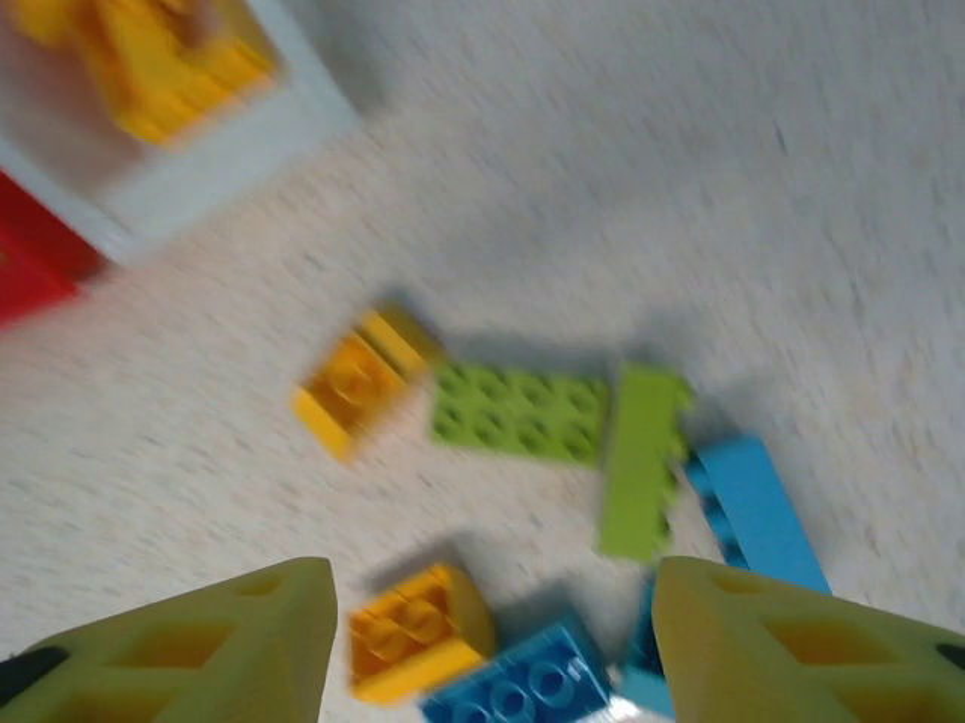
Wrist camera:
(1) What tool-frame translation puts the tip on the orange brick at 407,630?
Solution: To get to the orange brick at 407,630: 1.2 inches to the left, 4.2 inches down and 3.2 inches forward.
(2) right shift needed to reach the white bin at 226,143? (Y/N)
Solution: N.
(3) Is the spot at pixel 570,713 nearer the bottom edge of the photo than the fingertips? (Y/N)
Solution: Y.
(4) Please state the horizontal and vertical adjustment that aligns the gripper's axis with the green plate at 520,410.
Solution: The alignment correction needed for the green plate at 520,410 in the end effector's frame is 0.4 inches to the right and 1.4 inches down.
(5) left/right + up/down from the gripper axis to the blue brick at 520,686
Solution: To center the blue brick at 520,686 on the tool axis, the gripper moves 0.4 inches to the right and 4.7 inches down.
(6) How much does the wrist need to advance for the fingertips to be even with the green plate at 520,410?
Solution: Looks like 4.6 inches.
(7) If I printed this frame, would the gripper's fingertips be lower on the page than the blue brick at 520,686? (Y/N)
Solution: N.
